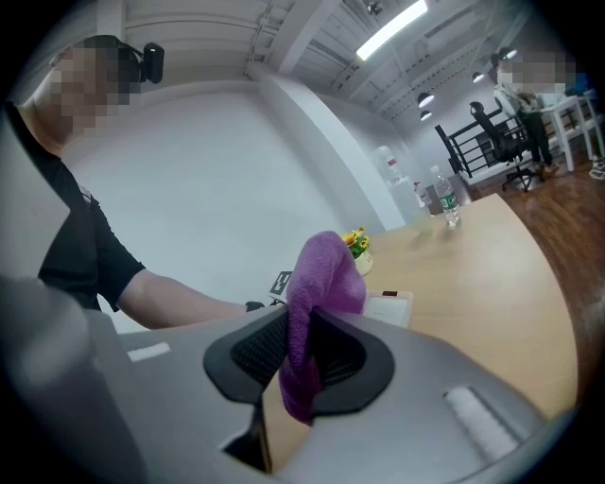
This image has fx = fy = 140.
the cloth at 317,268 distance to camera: 10.5 cm.
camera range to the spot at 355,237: 54.8 cm.
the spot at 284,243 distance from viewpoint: 89.9 cm.
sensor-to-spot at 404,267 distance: 43.4 cm.
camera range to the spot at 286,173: 105.7 cm.
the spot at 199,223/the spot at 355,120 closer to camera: The spot at 199,223.
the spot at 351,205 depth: 122.4 cm.
